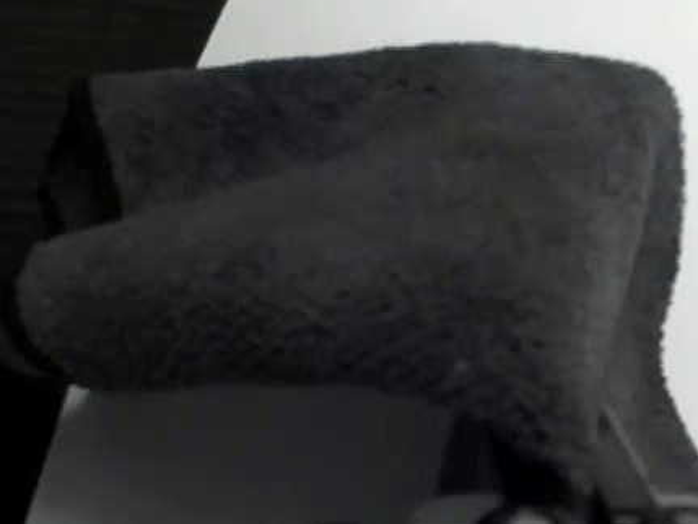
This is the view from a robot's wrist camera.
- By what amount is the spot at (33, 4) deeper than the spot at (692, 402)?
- approx. 113.0 cm
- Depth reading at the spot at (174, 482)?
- approx. 26.6 cm
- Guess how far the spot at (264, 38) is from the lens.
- approx. 32.1 cm
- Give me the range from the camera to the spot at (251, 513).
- approx. 26.0 cm
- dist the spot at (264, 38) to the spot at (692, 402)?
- approx. 14.6 cm
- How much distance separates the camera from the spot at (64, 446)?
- approx. 27.5 cm
